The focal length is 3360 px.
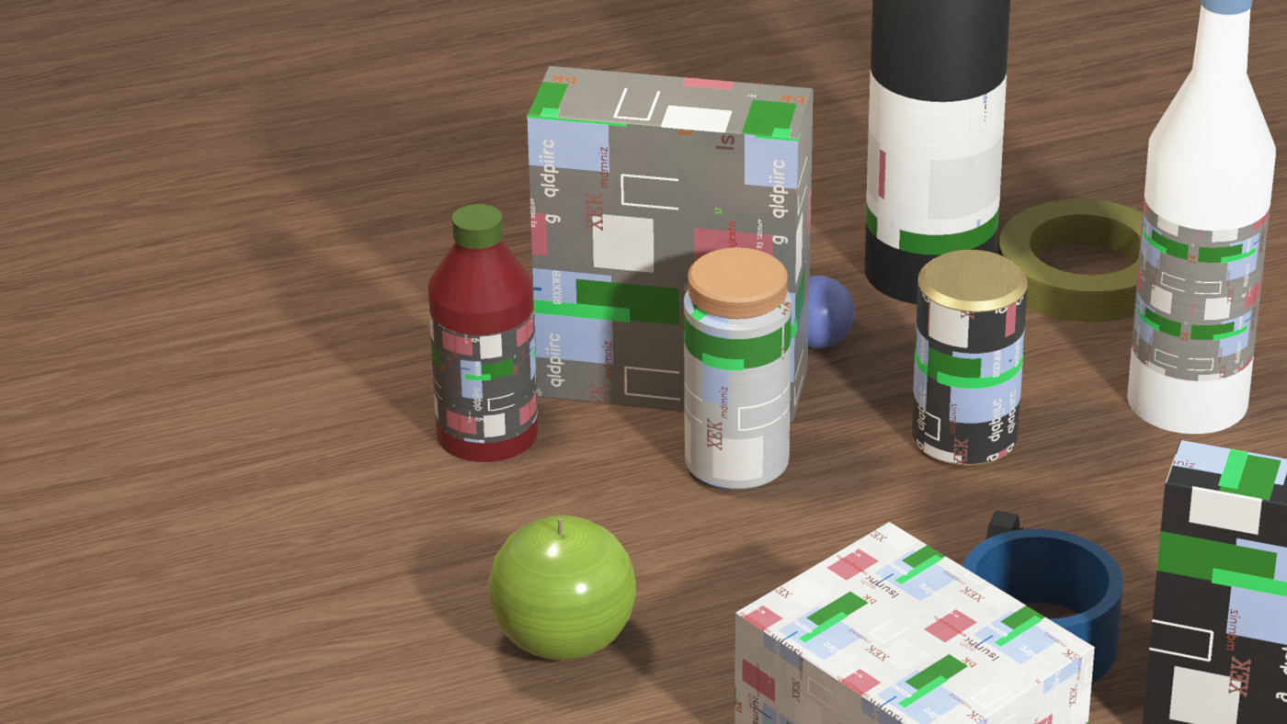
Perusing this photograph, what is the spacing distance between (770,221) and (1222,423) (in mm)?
317

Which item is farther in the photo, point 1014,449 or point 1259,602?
point 1014,449

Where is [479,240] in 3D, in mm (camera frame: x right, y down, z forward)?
(-98, -73, 2017)

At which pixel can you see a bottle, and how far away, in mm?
(483,343), 2038 mm

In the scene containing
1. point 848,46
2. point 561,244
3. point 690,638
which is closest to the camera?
point 690,638

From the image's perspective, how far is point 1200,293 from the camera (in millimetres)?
2047

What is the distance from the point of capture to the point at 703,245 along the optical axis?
205.8 cm

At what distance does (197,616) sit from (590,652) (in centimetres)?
23.8

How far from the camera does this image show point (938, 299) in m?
2.02

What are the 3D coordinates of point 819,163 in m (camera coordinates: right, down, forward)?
(0.125, -0.141, 2.382)

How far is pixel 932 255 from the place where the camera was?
7.241ft

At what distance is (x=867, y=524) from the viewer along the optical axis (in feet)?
6.67

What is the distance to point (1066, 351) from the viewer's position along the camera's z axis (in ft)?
7.16

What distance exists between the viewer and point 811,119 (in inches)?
81.03

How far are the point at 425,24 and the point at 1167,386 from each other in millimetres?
731

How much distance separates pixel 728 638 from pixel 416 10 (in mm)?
797

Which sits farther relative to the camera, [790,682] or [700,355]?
[700,355]

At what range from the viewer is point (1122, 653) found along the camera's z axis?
1.93m
